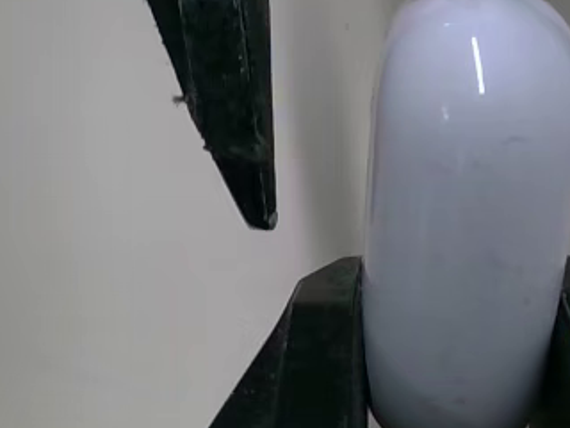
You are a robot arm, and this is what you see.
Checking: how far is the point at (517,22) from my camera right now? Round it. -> 7 centimeters
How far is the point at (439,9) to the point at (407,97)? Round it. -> 1 centimeter
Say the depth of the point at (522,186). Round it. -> 6 centimeters
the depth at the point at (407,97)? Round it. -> 7 centimeters
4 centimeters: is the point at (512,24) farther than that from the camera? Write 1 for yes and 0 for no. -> 1
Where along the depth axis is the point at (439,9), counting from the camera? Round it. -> 7 centimeters
